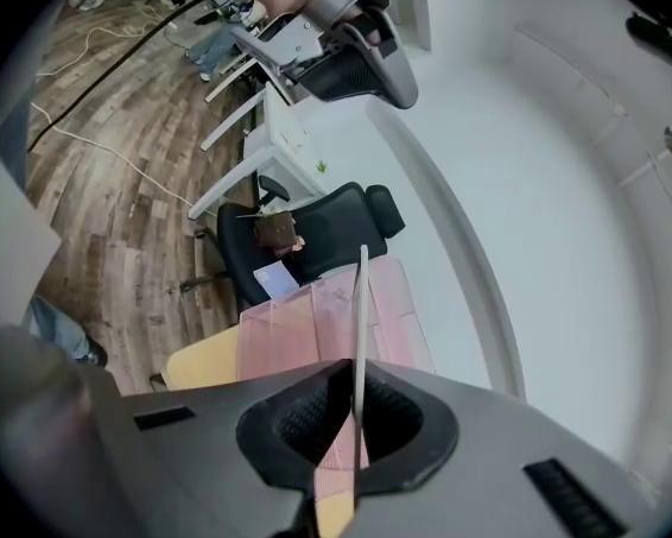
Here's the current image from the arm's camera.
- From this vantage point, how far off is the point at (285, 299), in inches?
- 11 in.
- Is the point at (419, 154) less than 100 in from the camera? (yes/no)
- Yes.
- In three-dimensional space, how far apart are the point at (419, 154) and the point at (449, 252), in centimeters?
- 75 cm.
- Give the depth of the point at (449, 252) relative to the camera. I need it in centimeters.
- 100 cm.
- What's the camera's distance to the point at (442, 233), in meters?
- 1.03 m.
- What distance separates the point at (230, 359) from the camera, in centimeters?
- 28 cm.
